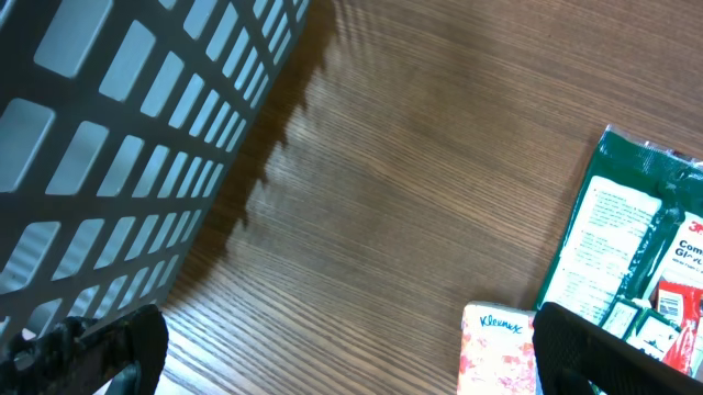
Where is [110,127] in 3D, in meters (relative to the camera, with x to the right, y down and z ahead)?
(-0.096, -0.028, 0.140)

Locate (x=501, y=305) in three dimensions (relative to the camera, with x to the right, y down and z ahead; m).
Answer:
(0.113, 0.082, 0.272)

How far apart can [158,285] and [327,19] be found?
263 millimetres

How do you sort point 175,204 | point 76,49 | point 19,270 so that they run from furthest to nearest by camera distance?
point 175,204 > point 19,270 > point 76,49

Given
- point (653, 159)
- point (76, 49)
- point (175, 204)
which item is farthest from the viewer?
point (653, 159)

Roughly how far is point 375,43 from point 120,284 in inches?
10.41

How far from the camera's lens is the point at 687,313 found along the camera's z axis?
26.8 cm

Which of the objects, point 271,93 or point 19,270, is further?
point 271,93

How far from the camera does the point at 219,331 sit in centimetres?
30.2

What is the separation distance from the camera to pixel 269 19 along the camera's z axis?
0.726 feet

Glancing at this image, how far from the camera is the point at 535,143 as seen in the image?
299 mm

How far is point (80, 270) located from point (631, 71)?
412mm

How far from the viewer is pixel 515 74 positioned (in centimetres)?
30.3

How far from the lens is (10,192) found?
113 mm

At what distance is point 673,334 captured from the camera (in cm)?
26.6

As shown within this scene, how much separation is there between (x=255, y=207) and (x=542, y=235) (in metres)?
0.24

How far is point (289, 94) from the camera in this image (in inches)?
12.23

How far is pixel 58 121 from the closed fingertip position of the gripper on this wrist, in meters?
0.12

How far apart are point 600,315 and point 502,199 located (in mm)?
116

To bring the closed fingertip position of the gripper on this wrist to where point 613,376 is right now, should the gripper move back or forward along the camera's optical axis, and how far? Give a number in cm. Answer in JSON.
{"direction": "back", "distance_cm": 3.0}

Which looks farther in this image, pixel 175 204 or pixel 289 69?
pixel 289 69

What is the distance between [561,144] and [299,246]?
0.778 feet

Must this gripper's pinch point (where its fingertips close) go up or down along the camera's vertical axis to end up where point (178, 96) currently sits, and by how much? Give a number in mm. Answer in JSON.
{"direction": "up", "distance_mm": 83}

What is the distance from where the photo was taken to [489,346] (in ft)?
0.86

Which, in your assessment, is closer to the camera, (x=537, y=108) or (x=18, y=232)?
(x=18, y=232)

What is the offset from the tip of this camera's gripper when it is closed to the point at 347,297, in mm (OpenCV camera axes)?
(-4, 49, 203)

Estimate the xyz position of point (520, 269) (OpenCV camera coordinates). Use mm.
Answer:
(138, 59, 293)
